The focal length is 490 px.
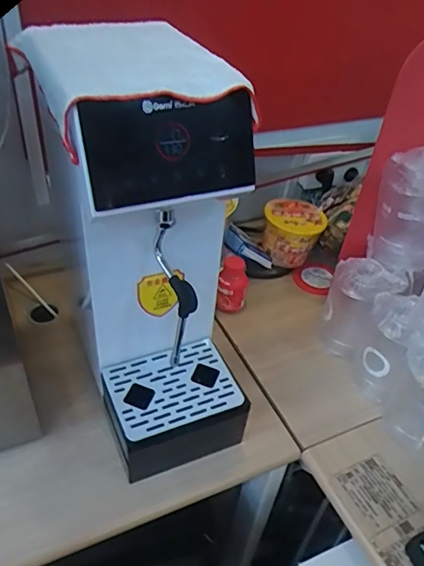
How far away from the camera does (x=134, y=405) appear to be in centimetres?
65.6

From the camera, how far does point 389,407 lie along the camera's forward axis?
77.9 centimetres

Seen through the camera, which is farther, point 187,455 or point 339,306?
point 339,306

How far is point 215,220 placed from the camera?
1.967 feet

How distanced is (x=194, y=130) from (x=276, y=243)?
0.579 meters

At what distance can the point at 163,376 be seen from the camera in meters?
0.697

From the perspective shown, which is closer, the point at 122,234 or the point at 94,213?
the point at 94,213

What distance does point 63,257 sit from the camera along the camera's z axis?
101.9 cm

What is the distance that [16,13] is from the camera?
737mm

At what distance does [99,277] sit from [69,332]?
333 millimetres

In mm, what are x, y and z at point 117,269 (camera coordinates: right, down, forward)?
(-116, -16, 599)

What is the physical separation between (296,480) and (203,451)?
68.3 centimetres

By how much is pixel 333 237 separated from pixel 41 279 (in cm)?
63.1

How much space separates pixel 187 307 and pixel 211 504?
1.450 ft

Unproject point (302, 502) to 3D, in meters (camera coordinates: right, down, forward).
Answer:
(0.217, 0.526, 1.153)

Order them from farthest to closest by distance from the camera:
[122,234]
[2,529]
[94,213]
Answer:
[2,529] > [122,234] > [94,213]

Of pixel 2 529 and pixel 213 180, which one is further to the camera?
pixel 2 529

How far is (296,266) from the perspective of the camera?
1.063 m

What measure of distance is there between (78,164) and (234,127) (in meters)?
0.159

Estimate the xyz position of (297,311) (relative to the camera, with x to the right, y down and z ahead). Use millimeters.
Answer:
(169, 56, 961)

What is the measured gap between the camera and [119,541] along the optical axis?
2.498ft

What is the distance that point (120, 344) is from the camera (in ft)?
2.270

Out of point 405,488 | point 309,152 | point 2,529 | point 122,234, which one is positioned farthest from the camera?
point 309,152
